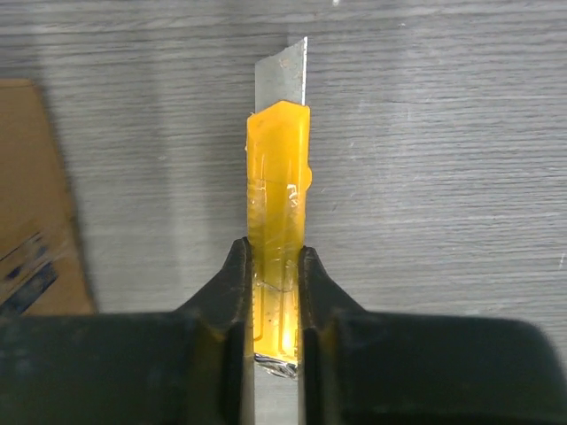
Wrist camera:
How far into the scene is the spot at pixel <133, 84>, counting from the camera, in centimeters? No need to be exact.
14
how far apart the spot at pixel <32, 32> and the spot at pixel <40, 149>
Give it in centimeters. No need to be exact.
4
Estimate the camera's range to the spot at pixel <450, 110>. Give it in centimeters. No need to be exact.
14
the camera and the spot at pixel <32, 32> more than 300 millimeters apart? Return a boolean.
false
